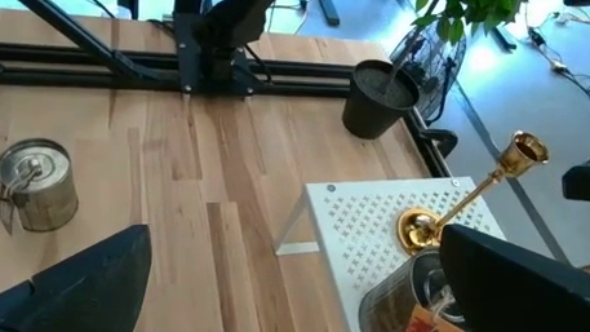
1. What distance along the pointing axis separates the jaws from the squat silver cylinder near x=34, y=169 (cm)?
The approach depth from the fingertips to the squat silver cylinder near x=34, y=169 is about 33.7 cm.
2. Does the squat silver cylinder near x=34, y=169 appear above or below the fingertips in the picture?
The squat silver cylinder near x=34, y=169 appears above the fingertips in the picture.
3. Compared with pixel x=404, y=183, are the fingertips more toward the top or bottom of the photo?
The fingertips are nearer the bottom of the photo than pixel x=404, y=183.
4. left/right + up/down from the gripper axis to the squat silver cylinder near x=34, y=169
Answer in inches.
To line the gripper up with the squat silver cylinder near x=34, y=169 in its own frame, it should move 10.6 in left and 4.3 in down.
